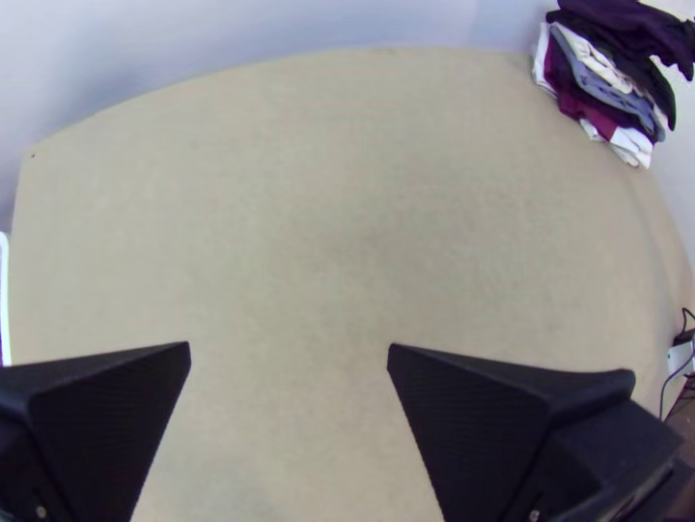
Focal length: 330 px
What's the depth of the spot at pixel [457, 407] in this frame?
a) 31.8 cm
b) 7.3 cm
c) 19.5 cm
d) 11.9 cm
b) 7.3 cm
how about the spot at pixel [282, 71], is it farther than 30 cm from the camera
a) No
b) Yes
b) Yes
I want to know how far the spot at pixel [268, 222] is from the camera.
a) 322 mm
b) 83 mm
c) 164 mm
a) 322 mm
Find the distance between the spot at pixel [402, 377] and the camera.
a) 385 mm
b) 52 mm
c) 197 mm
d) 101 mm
d) 101 mm
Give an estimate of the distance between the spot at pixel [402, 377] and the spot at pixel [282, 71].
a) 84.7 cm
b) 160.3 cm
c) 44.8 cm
c) 44.8 cm
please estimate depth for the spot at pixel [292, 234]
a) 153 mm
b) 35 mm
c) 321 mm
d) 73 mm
c) 321 mm
